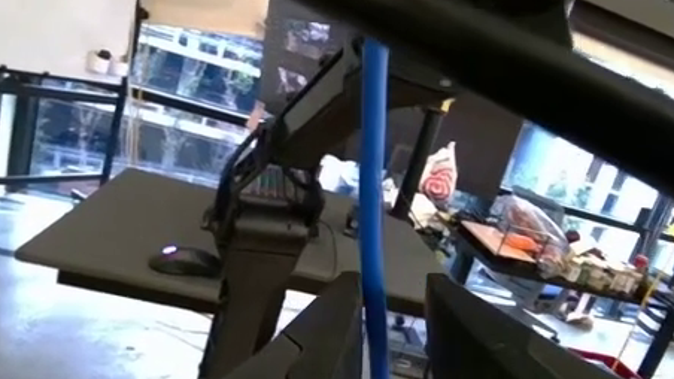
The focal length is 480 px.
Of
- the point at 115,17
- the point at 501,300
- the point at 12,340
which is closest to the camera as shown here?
the point at 12,340

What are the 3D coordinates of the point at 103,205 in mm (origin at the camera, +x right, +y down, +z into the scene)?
(-495, 34, 1032)

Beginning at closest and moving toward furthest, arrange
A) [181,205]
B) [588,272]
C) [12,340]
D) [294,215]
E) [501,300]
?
[294,215], [181,205], [12,340], [588,272], [501,300]

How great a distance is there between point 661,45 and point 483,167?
5.446 ft

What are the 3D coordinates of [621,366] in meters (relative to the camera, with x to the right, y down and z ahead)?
(1.705, 1.061, 2.782)

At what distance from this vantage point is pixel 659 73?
3.612 meters

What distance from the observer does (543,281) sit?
2091 millimetres

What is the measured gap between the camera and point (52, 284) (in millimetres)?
2324

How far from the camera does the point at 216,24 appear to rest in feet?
10.102

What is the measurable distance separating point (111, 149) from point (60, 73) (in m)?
0.558

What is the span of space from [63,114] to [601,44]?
144.81 inches

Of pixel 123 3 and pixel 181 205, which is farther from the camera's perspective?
pixel 123 3

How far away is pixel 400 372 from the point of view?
2.455 metres

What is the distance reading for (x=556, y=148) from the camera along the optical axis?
3649 mm

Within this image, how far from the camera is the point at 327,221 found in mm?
1090

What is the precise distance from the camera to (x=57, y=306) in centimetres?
216.8

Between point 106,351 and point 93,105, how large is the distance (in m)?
1.587

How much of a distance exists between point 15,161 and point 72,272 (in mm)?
2509

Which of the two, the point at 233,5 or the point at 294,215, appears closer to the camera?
the point at 294,215

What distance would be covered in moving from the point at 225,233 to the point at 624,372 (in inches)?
121.99

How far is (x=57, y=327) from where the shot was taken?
6.676 ft

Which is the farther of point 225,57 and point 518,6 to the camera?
point 225,57

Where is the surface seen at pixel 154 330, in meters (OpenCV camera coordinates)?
(-0.838, 0.649, 2.205)
